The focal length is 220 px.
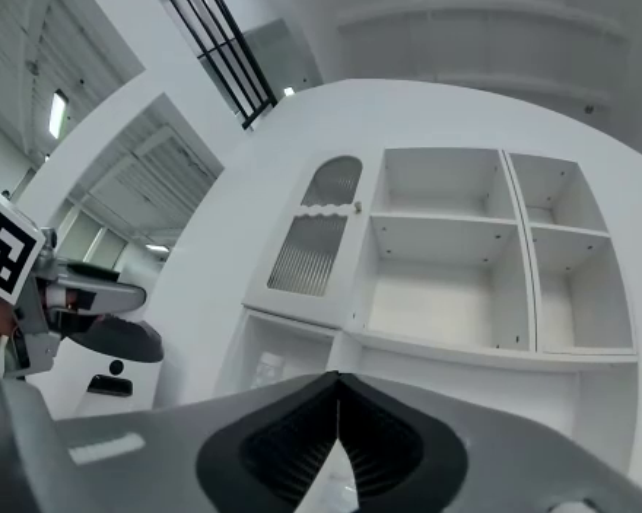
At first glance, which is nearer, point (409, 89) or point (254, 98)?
point (409, 89)

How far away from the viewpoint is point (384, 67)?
10.655 feet

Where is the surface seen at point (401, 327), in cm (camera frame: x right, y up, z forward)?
(24.5, -21.5, 62.2)

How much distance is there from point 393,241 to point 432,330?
0.295 metres

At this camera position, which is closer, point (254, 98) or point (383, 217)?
point (383, 217)

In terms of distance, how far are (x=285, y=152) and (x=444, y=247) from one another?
126.8 cm

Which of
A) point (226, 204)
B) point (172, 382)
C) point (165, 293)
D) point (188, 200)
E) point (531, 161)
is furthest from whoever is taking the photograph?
point (188, 200)

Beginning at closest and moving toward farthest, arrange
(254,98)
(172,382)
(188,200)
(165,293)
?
(172,382), (165,293), (254,98), (188,200)

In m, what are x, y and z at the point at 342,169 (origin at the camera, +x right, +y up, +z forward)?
(0.068, 0.291, 0.710)

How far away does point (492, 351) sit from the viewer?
0.316 metres

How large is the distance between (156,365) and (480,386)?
3.614 ft

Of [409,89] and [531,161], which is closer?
[531,161]

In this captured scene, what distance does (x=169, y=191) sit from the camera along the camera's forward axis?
110.89 inches

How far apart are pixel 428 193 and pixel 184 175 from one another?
2.720 metres

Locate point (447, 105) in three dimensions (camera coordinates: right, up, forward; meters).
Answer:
(0.781, 0.975, 1.125)

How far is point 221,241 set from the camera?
47.21 inches

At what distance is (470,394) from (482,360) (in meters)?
0.163

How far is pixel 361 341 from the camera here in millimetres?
535

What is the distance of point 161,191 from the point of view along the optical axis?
288.4 cm

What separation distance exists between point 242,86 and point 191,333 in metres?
2.386

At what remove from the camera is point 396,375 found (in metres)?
0.562

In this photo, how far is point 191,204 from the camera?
297.3 cm

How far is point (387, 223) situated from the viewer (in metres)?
0.585
